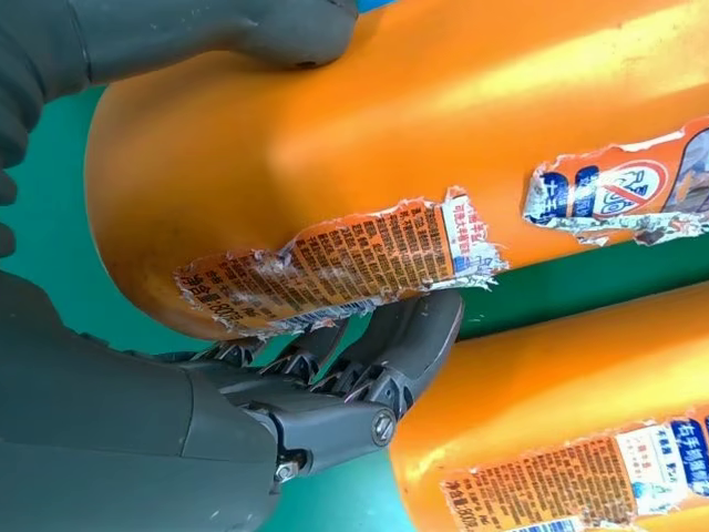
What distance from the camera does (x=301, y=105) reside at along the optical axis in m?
0.124

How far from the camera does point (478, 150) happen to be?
12.2 cm

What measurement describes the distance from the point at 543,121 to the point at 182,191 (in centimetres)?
9.7

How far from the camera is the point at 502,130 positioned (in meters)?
0.119

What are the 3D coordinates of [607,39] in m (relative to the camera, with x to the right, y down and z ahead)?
(0.058, -0.052, 0.110)

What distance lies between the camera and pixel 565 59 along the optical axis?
11.2 centimetres

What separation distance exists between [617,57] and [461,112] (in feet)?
0.120

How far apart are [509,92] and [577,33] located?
0.063ft

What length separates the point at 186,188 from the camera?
13.2 cm

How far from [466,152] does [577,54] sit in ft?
0.106

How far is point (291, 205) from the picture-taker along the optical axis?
0.427ft

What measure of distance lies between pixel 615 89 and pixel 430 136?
44mm

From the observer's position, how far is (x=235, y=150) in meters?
0.127

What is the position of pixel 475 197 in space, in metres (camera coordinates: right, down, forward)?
(0.033, -0.018, 0.130)

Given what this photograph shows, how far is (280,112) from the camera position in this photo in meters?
0.125

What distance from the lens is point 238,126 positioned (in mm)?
127

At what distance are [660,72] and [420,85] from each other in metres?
0.055

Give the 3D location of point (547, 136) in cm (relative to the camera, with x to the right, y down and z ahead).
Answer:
(4.8, -3.2, 11.9)
